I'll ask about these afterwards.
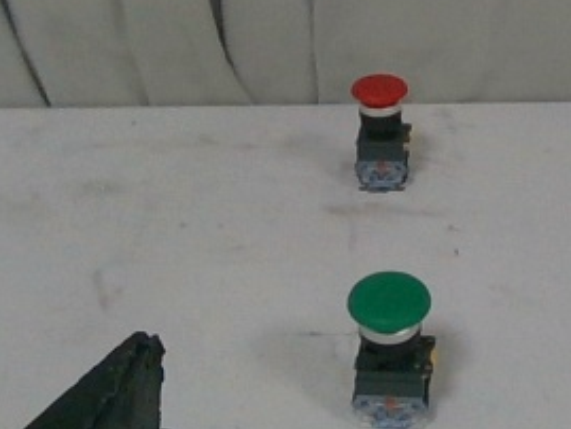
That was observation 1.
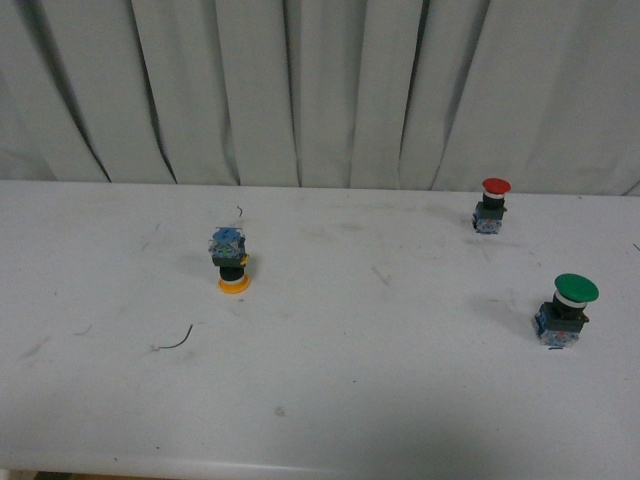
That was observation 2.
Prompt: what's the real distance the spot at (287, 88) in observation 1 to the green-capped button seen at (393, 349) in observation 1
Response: It comes to 35.9 cm.

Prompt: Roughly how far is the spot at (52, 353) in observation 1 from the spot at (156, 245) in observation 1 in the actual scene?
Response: roughly 10.4 cm

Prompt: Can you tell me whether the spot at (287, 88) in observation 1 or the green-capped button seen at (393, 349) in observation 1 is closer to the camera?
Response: The closer one is the green-capped button seen at (393, 349) in observation 1.

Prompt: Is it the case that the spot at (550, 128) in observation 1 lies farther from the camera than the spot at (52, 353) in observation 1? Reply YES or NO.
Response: YES

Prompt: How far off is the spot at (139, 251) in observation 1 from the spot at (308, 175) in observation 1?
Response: The distance is about 13.5 cm.

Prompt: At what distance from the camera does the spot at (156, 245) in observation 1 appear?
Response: 57.6 cm, roughly.

